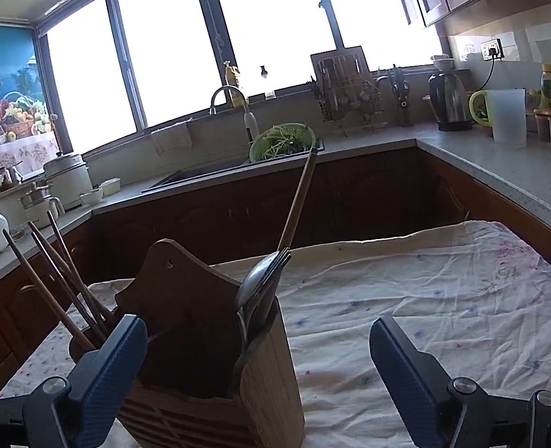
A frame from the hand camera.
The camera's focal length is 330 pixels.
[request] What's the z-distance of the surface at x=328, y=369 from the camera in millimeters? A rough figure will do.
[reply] 300
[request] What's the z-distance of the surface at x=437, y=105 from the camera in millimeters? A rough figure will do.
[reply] 1084
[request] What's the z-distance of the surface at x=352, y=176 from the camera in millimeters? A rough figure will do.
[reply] 1175
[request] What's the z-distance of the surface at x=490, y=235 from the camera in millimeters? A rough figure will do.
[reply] 423
